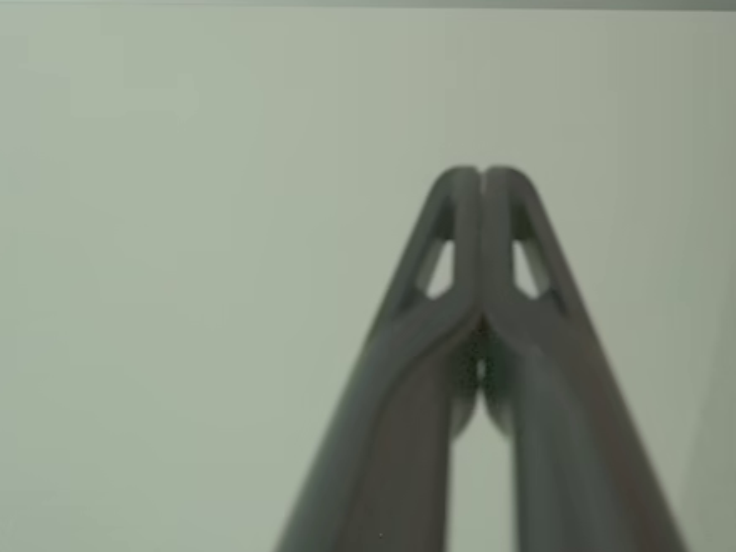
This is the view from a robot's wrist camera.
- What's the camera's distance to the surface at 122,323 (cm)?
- Estimated at 102.0 cm.
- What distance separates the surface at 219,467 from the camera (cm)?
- Looks like 119.3 cm.
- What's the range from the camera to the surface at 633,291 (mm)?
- 899 mm from the camera.
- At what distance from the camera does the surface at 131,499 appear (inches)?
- It's about 49.5 in away.
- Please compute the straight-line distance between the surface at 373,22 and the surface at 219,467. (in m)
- Best guess: 0.701 m.
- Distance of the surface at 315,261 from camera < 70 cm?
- No
